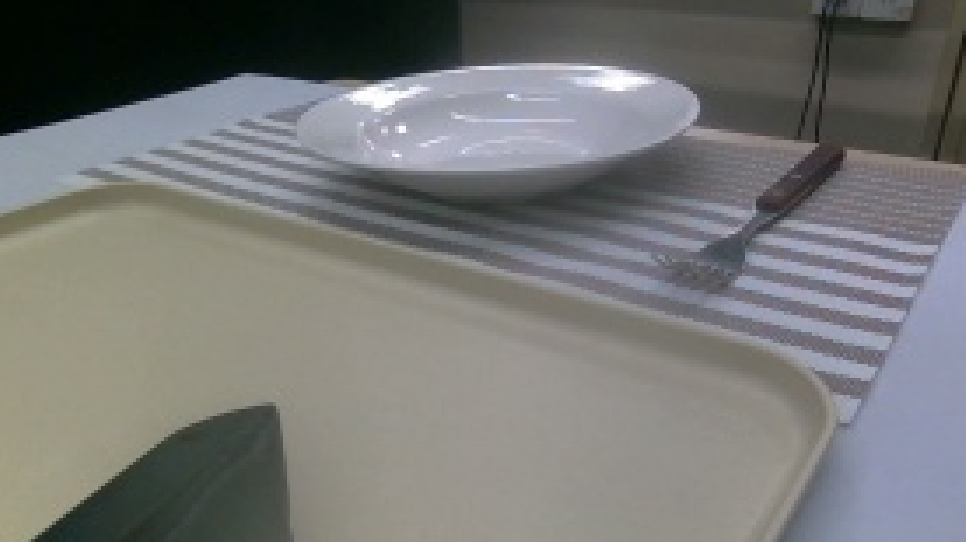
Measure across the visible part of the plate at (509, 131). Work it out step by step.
Physical span ≈ 18.9 cm
Edge pixels: (306, 144), (694, 121)
Span in pixels = √((694 - 306)² + (144 - 121)²) = 389 px
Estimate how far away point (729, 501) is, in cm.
19.3
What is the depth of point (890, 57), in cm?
136.3
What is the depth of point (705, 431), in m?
0.218
